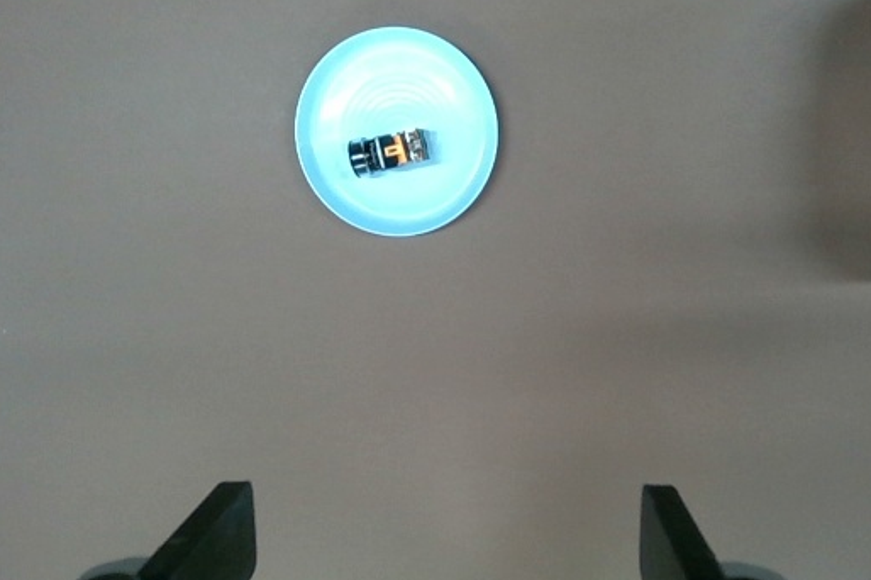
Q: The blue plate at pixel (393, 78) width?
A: 18.4 centimetres.
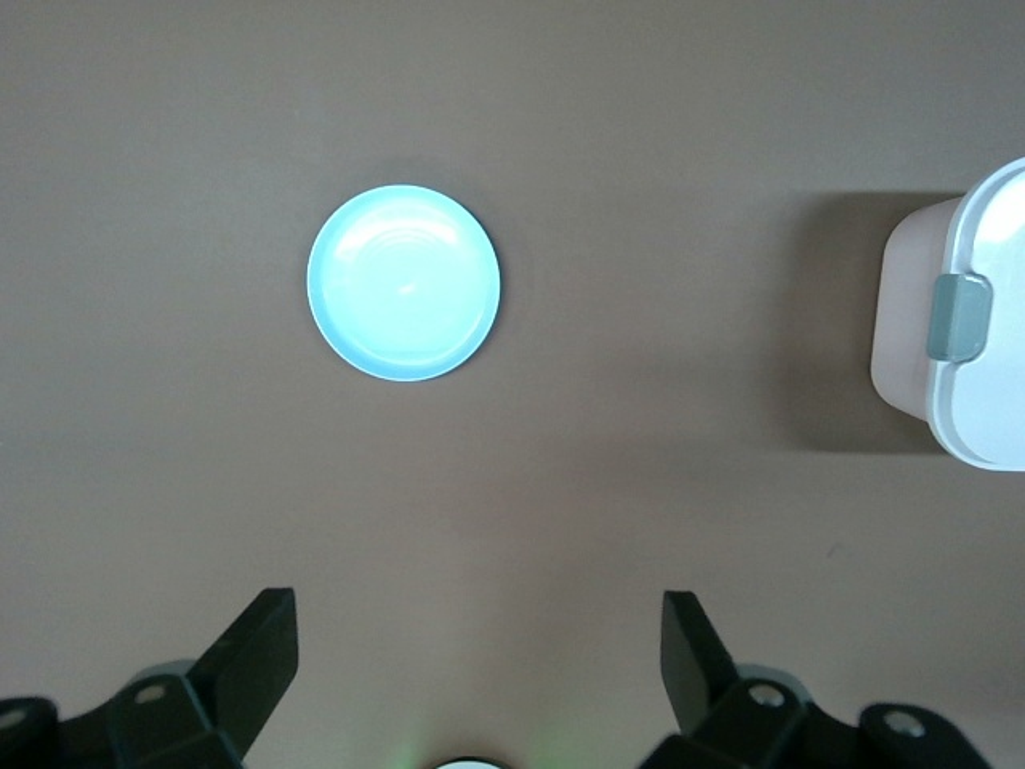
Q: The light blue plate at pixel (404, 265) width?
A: 18.3 centimetres.
